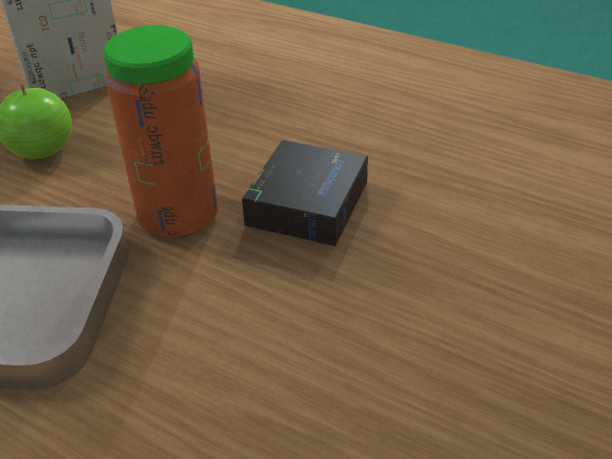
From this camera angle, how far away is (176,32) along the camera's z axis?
0.496m

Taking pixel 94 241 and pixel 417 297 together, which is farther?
pixel 94 241

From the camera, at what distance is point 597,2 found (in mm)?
2652

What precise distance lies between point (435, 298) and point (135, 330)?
0.203 m

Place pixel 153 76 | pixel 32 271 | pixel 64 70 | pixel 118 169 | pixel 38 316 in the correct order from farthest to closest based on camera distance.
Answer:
pixel 64 70, pixel 118 169, pixel 32 271, pixel 38 316, pixel 153 76

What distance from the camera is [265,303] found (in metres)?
0.508

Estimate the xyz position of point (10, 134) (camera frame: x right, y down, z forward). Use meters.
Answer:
(-0.242, -0.078, 0.610)

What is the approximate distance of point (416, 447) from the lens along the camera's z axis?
42.1cm

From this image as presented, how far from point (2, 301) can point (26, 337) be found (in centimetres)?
4.1

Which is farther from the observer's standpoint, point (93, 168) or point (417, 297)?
point (93, 168)

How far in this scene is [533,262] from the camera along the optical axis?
531mm

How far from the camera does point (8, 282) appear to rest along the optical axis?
52.6cm

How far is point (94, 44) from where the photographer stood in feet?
2.309

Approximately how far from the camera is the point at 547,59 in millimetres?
2349

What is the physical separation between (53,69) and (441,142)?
367 millimetres

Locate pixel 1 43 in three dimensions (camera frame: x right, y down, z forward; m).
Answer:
(-0.332, -0.203, 0.813)

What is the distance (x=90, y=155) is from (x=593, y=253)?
0.418 meters

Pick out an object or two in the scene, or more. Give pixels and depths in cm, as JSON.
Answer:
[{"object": "jar", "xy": [162, 128], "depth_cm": 49.2}]
